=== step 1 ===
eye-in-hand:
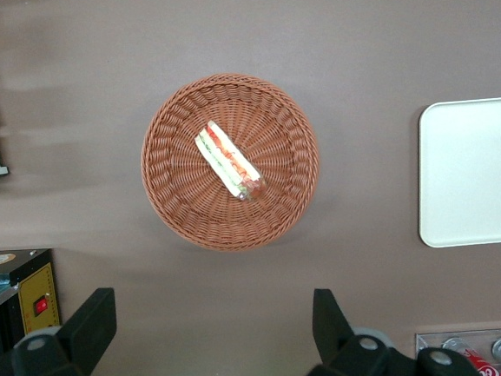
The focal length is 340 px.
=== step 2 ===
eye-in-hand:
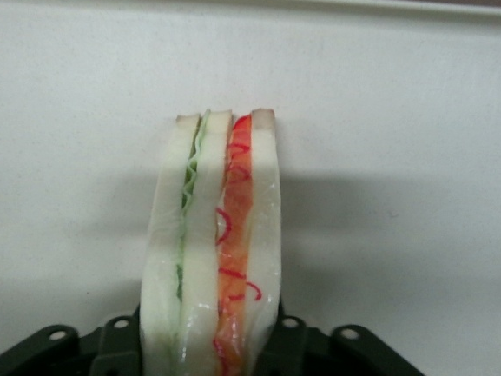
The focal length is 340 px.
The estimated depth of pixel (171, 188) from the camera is 133 millimeters.
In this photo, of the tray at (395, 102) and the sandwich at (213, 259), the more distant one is the tray.
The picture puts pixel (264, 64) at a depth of 170 millimeters.
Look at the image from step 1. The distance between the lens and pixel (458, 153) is 615 millimeters.
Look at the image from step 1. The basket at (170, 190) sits 598 millimeters from the camera.
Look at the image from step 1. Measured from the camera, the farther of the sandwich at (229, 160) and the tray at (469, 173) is the tray.
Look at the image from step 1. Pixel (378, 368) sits 94 millimeters from the camera.
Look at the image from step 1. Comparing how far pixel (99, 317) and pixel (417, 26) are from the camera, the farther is pixel (417, 26).
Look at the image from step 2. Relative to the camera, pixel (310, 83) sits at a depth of 174 millimeters.
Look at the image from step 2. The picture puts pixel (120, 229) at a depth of 175 millimeters.
